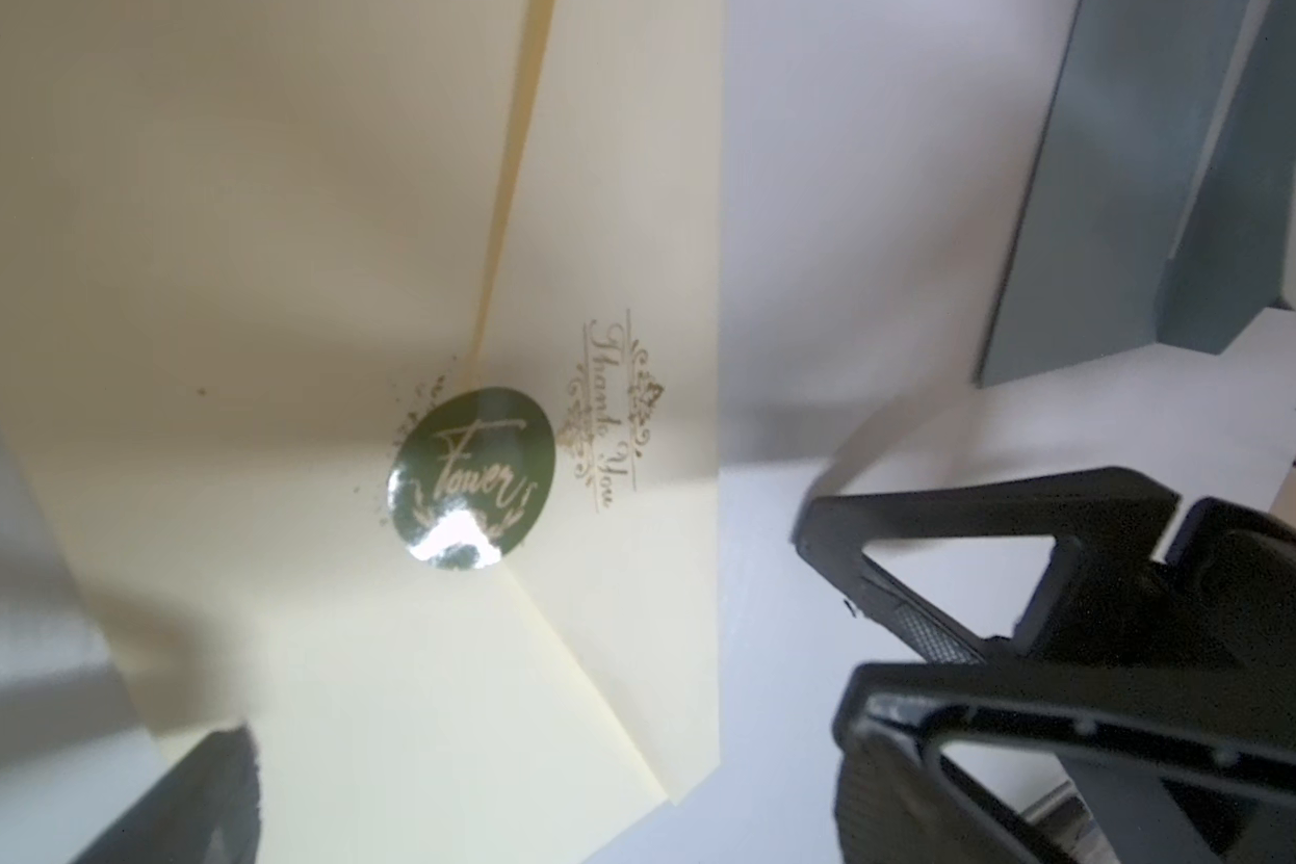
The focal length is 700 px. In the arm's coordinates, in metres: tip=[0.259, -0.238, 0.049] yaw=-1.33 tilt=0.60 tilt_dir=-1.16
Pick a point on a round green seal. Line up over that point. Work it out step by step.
Round green seal: pixel (472, 466)
Spot straight below the gripper: (437, 616)
Gap right in the picture ≈ 0.008 m
Gap up in the picture ≈ 0.027 m
Picture right, in the arm's axes = (cos(yaw), sin(yaw)) = (cos(-1.33), sin(-1.33)) = (0.238, -0.971)
Picture up, in the arm's axes = (-sin(yaw), cos(yaw)) = (0.971, 0.238)
Move = gap right × picture right + gap up × picture up = 0.008 × (0.238, -0.971) + 0.027 × (0.971, 0.238) = (0.028, -0.001) m
Goal = tip + move = (0.259, -0.238) + (0.028, -0.001) = (0.287, -0.239) m
Distance to move = √(0.028² + (-0.001)²) = 0.028 m
Lined up to begin with (within 0.02 m)? 0.028 ≥ 0.02, so no
